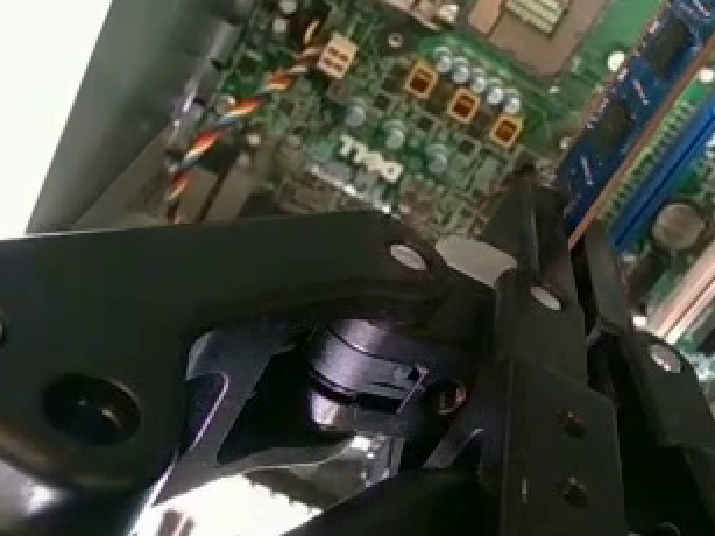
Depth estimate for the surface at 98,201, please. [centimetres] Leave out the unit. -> 31.1
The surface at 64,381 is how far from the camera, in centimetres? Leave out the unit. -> 7.6
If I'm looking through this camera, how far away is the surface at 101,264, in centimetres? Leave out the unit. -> 9.0
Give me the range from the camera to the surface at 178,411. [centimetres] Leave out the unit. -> 7.8
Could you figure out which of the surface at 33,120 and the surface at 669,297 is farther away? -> surface at 669,297
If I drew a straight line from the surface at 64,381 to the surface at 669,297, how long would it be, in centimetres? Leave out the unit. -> 32.8
